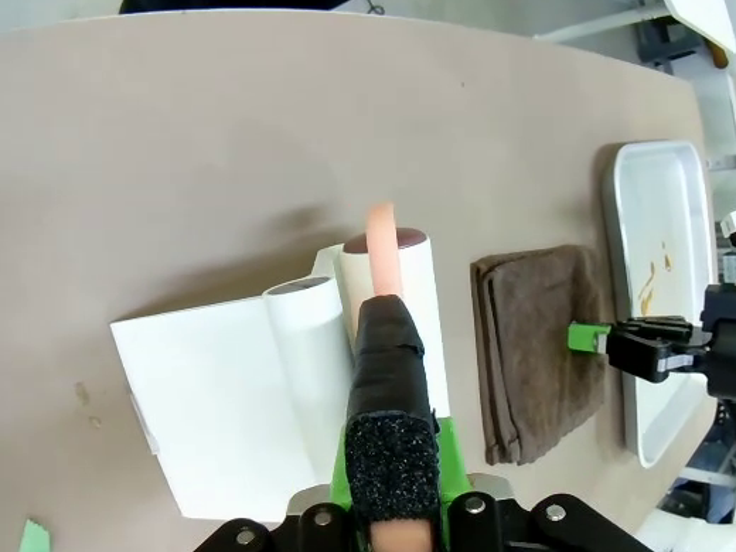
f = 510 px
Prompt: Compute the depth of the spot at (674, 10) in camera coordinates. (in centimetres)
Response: 76.3 centimetres

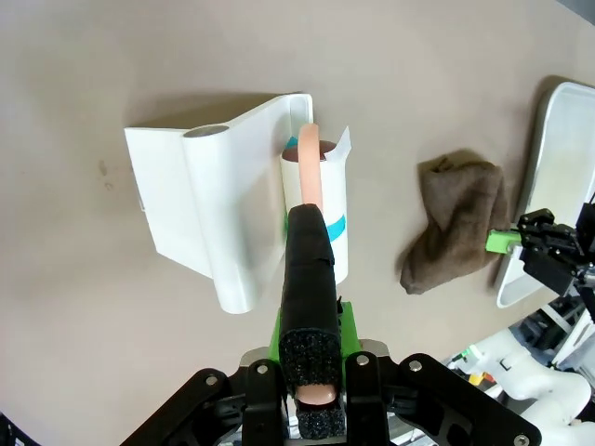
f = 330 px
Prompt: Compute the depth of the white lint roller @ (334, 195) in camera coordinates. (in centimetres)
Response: 21.6 centimetres

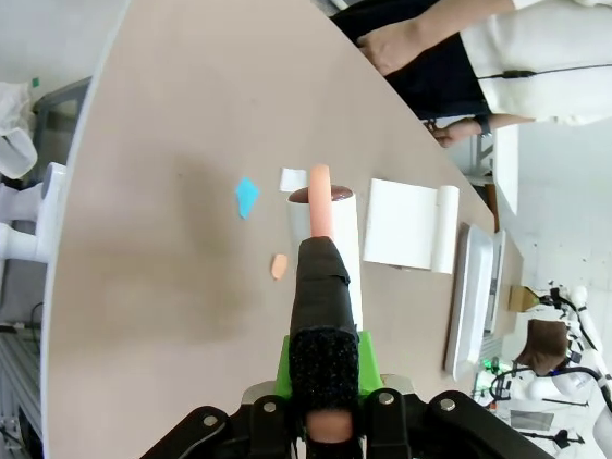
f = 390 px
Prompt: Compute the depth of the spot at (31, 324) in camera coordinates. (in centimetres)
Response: 79.8 centimetres

